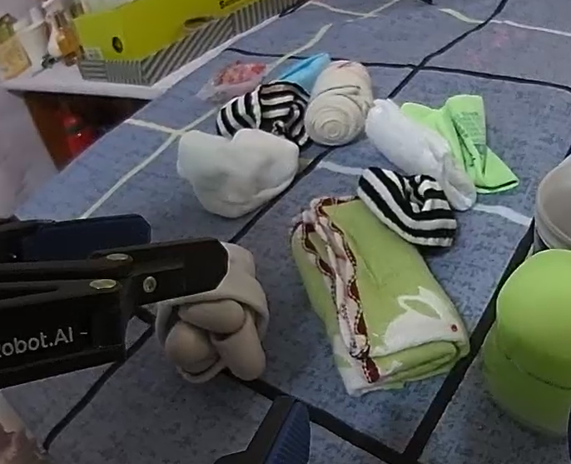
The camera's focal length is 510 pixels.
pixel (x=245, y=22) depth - 69.4cm
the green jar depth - 14.8cm
